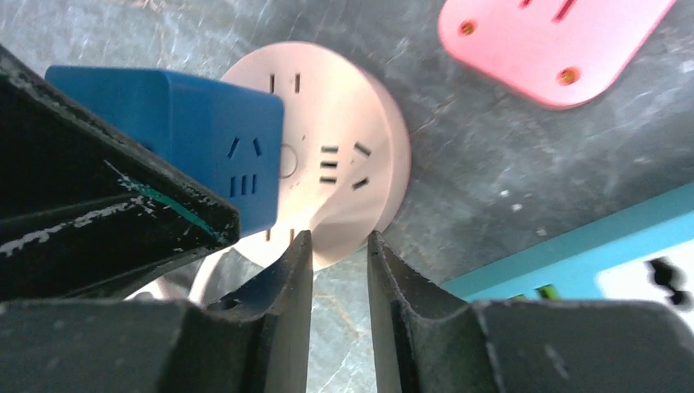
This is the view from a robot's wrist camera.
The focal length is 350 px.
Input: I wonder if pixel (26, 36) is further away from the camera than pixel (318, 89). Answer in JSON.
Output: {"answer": true}
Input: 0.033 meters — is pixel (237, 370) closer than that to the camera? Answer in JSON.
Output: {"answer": false}
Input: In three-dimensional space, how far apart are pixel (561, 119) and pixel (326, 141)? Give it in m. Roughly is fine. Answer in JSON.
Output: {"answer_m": 0.09}
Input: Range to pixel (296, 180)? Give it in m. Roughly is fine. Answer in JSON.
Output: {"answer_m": 0.15}
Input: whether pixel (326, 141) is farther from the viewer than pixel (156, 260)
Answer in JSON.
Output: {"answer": true}
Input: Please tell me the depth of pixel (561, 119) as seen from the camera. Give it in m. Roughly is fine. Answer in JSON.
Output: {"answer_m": 0.14}
